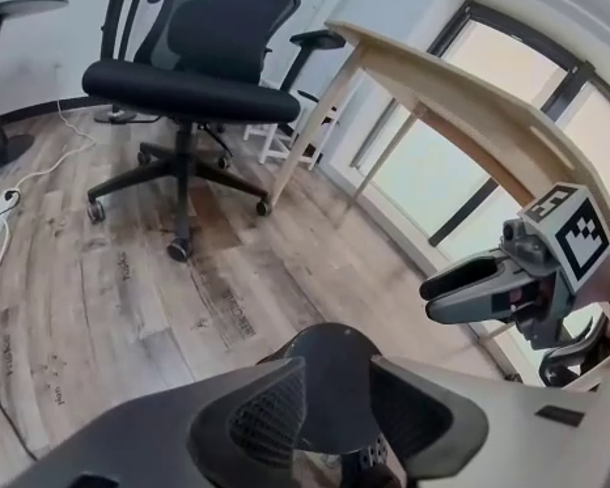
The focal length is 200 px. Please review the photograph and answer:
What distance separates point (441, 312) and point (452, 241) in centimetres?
137.6

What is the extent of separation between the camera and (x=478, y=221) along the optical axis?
102.2cm

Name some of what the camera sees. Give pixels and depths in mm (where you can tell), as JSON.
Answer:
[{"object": "curved wooden desk", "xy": [486, 123], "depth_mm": 328}, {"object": "wastebasket", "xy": [321, 380]}, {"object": "black office chair", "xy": [194, 84]}]

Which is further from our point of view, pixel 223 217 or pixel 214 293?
pixel 223 217

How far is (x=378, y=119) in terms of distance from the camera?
1.376 meters

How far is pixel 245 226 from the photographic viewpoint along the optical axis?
0.767 metres

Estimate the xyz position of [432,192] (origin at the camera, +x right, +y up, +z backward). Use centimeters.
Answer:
(91.1, 39.4, -123.5)

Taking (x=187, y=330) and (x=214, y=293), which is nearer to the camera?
(x=187, y=330)

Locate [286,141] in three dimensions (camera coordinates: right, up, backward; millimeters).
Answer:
(-167, 813, -1514)

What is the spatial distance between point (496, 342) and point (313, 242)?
1.225 meters

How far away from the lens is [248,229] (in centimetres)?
76.2

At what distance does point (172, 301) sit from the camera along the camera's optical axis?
0.468m

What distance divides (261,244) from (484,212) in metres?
1.382

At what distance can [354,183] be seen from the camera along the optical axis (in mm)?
1365

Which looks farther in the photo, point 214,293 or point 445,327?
point 445,327

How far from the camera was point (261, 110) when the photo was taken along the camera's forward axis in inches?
16.36

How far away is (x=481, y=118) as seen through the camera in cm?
32.6

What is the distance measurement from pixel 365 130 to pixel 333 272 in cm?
126.4
